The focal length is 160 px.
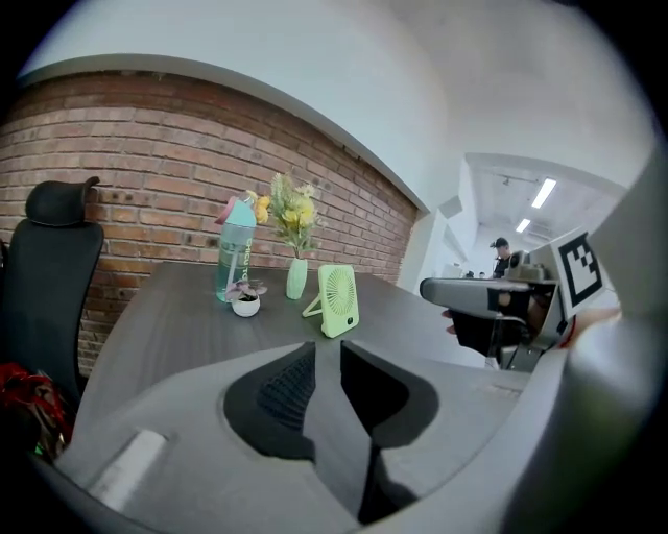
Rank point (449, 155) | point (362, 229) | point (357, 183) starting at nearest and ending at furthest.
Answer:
point (357, 183) < point (362, 229) < point (449, 155)

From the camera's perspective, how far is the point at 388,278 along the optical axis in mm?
1413

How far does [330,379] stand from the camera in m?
0.226

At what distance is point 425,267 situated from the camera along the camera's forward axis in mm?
1401

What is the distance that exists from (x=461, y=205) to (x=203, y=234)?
2027 mm

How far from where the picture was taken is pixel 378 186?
0.964 m

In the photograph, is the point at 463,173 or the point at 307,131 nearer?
the point at 307,131

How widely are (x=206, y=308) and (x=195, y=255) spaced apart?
32.8 cm

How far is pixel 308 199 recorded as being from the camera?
41.6 centimetres

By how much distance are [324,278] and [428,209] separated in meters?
1.372

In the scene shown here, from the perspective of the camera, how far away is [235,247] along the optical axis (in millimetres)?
323

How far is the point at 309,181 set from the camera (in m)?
0.685

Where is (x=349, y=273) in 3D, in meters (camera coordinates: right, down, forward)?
(0.047, 0.025, 0.412)

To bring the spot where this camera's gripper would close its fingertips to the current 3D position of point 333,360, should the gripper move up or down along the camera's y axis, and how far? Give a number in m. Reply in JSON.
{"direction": "down", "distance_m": 0.129}

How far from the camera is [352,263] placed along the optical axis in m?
1.029

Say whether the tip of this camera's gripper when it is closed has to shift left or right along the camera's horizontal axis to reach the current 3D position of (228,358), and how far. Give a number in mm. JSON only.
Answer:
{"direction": "left", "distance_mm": 172}

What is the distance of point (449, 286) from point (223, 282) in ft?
1.366

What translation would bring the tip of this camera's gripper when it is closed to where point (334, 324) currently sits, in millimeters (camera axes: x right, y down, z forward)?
(0, 84, 231)

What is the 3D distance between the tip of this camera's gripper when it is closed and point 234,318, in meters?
0.297

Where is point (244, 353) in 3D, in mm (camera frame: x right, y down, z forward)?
(-146, 151, 227)

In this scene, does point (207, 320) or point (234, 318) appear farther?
point (234, 318)

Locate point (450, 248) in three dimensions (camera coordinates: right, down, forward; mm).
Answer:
(2169, -281, 2465)

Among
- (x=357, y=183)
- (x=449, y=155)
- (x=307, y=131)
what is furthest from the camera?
(x=449, y=155)

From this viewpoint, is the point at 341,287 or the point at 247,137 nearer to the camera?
the point at 341,287

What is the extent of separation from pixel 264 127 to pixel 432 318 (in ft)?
3.459

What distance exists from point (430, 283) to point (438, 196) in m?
1.577

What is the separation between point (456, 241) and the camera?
2.201m
